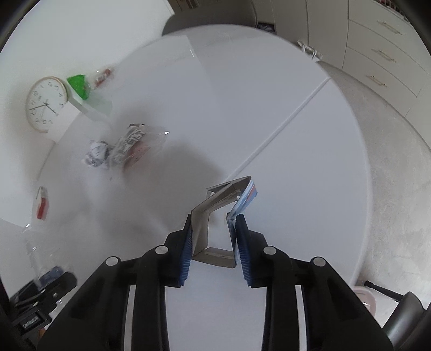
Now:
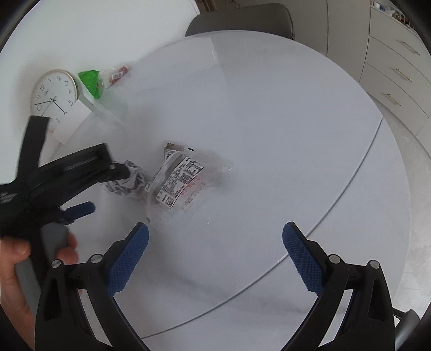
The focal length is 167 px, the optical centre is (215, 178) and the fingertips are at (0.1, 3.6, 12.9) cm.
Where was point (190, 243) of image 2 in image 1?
[138, 193]
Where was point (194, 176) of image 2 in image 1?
[138, 139]
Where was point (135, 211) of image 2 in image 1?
[106, 177]
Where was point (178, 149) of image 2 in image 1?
[135, 126]
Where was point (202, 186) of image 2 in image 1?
[146, 147]
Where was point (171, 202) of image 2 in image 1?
[121, 158]
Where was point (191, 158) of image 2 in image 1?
[140, 129]
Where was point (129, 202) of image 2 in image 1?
[102, 172]
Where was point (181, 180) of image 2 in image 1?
[129, 143]
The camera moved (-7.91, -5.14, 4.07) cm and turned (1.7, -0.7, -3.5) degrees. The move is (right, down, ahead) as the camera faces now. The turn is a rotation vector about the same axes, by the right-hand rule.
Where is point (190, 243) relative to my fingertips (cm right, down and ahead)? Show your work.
Match in image 1: (138, 193)
Lens distortion: too large to triangulate
Depth by eye: about 18.0 cm
Right of the camera: about -2.8 cm
Down from the camera: about 7.5 cm
Offset = (right, down, depth) - fingertips = (-2.8, 7.5, 18.0) - (0.1, 3.6, 12.9) = (-2.9, 3.9, 5.1) cm
Would closing now pinch that exact spot? no
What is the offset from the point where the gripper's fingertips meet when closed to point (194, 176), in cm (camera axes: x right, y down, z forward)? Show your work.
Match in image 1: (138, 139)
Lens distortion: too large to triangulate
Depth by eye: about 17.1 cm
Right of the camera = (x - centre x) * depth / focal length = (194 - 215) * 17.1 / 167 = -2.2 cm
Down from the camera = (y - centre y) * depth / focal length = (176 - 178) * 17.1 / 167 = -0.2 cm
Offset = (right, down, depth) - fingertips = (-2.2, -0.2, 17.1) - (0.1, 3.6, 12.9) = (-2.3, -3.8, 4.2) cm
Would closing now pinch that exact spot? no
